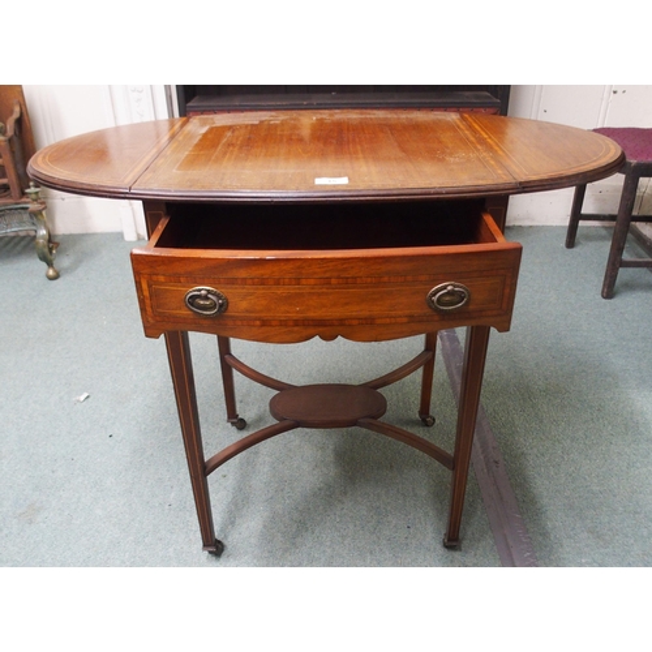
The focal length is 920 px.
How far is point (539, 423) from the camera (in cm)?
191.5
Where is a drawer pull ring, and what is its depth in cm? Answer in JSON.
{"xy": [449, 296], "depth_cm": 127.0}
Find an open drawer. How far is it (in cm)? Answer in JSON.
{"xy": [325, 269], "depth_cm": 123.9}
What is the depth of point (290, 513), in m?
1.694
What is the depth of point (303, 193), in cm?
127.5
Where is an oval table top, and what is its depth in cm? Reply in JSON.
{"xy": [326, 157], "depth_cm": 143.9}
